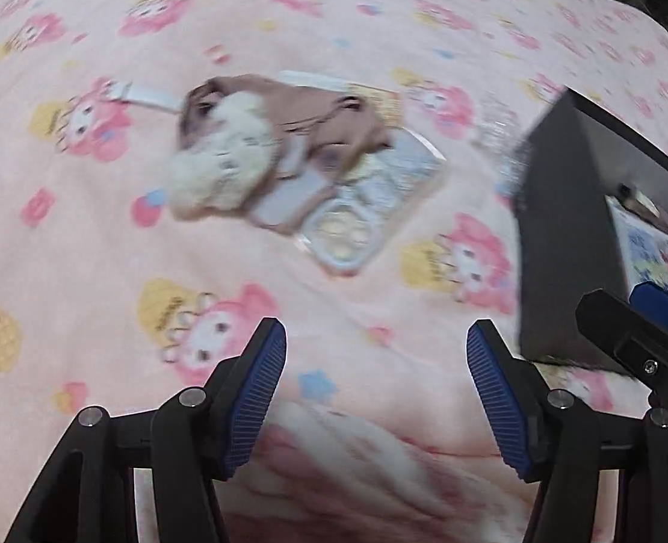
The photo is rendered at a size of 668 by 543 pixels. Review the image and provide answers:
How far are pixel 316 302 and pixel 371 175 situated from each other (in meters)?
0.118

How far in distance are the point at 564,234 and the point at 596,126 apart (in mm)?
163

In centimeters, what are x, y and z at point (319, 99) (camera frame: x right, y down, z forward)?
(-1.5, -15.0, 30.0)

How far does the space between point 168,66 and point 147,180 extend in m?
0.127

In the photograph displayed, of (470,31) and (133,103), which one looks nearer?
(133,103)

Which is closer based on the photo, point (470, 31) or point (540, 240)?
point (540, 240)

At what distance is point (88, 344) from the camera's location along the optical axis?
20.4cm

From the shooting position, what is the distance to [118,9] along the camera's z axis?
0.988 ft

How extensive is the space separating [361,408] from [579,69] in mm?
697

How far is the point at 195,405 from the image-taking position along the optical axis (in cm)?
7.8

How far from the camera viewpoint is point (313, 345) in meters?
0.236

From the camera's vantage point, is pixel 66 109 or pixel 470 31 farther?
pixel 470 31

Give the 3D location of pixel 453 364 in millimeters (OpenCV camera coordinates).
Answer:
(84, 68, 252)

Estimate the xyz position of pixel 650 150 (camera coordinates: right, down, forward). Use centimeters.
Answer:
(36.3, -13.1, 29.4)

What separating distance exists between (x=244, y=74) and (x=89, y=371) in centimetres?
28.8

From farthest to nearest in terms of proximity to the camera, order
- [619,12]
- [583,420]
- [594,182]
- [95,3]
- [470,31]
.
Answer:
[619,12] > [470,31] > [95,3] > [594,182] > [583,420]

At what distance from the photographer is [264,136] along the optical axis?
0.255 metres

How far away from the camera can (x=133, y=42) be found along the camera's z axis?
11.27 inches

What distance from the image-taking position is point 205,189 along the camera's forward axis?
24.1 cm

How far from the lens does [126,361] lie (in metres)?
0.208

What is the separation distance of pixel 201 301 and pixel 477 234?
0.747ft

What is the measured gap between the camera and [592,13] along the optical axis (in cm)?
69.1

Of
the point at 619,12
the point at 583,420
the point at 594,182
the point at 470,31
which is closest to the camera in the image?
the point at 583,420
